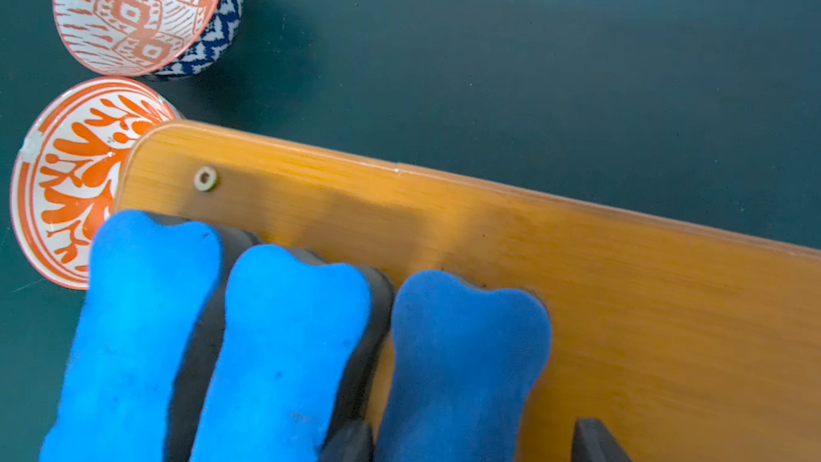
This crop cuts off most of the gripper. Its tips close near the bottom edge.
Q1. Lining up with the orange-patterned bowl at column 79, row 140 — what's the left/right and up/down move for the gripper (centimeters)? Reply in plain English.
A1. Pointing the fingers straight at the orange-patterned bowl at column 79, row 140 calls for a shift of 23.8 centimeters left and 1.4 centimeters up.

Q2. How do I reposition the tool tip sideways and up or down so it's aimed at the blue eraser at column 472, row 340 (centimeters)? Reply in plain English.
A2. In the wrist camera view, aligning the jaws with the blue eraser at column 472, row 340 takes a move of 0.1 centimeters left and 2.9 centimeters up.

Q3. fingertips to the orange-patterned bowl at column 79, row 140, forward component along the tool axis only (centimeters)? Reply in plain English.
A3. Depth-wise, along the approach, the orange-patterned bowl at column 79, row 140 lies in front of the fingers by 18.3 centimeters.

